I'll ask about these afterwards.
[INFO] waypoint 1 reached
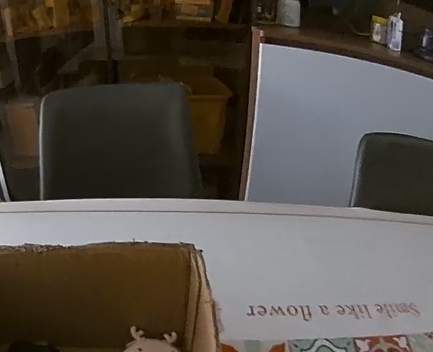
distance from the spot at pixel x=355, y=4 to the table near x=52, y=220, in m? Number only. 1.302
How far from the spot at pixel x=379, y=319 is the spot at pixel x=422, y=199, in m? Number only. 0.383
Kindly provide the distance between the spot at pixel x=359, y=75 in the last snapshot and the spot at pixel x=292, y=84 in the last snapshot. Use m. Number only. 0.213
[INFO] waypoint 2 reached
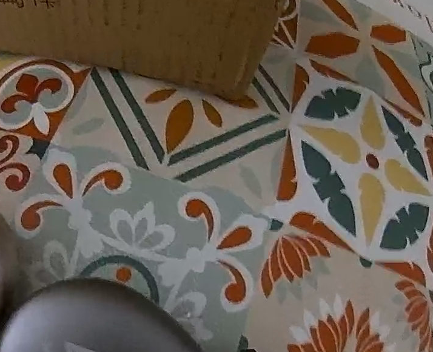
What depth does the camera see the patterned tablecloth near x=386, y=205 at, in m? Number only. 0.163
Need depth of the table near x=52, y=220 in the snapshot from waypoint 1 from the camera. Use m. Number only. 0.577
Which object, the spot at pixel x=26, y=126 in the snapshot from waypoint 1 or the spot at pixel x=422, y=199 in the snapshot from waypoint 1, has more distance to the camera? spot at pixel x=26, y=126 in the snapshot from waypoint 1
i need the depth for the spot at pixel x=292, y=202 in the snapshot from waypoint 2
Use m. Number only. 0.149
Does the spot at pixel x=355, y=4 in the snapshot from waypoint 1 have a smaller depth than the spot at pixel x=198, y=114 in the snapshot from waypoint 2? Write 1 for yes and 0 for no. 0
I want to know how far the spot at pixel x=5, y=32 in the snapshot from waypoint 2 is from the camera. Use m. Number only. 0.135
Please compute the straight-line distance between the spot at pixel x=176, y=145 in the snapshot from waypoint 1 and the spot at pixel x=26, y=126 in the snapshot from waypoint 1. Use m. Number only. 0.623
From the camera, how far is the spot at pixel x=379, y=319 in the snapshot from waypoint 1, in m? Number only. 0.463
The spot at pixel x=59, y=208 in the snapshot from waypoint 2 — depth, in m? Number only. 0.125
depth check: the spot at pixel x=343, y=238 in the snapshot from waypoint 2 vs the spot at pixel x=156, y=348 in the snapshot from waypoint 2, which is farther spot at pixel x=343, y=238 in the snapshot from waypoint 2
